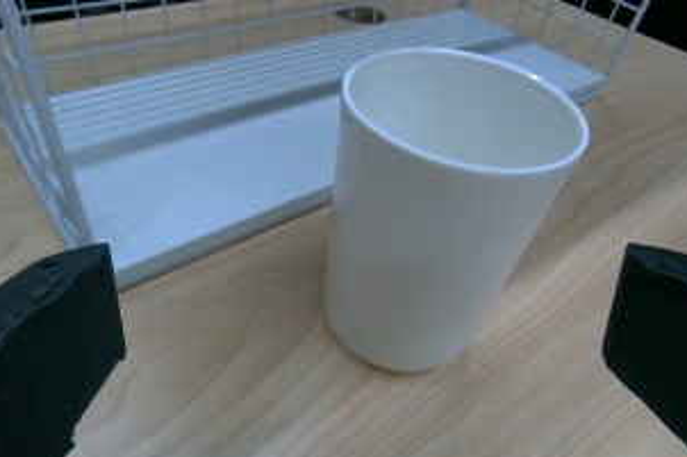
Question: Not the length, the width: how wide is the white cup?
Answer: 0.065 metres

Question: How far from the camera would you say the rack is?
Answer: 0.292 metres

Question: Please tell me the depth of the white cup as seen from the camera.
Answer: 0.187 metres

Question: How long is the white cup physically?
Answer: 0.115 metres

